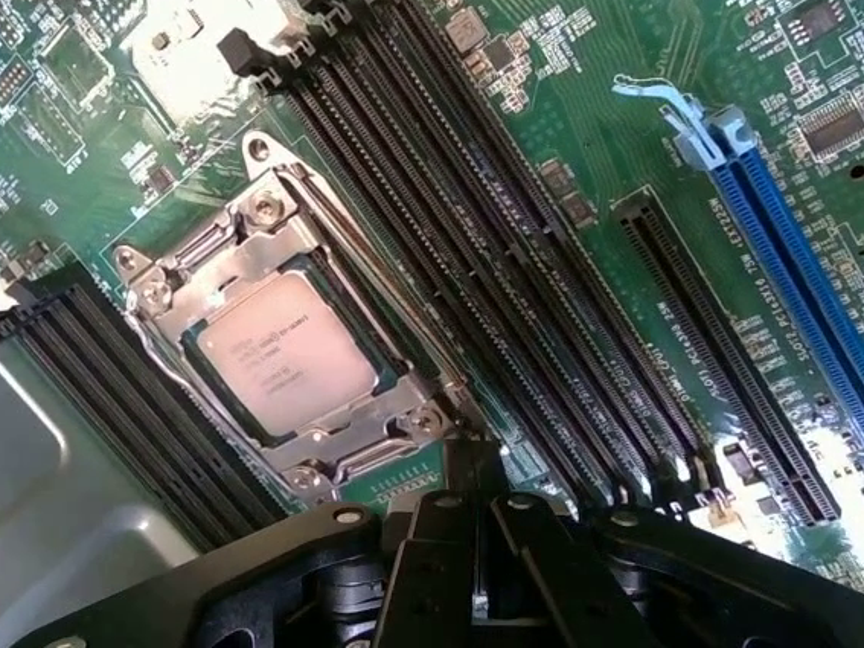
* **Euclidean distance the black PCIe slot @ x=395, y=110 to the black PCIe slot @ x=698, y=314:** 3.1 inches
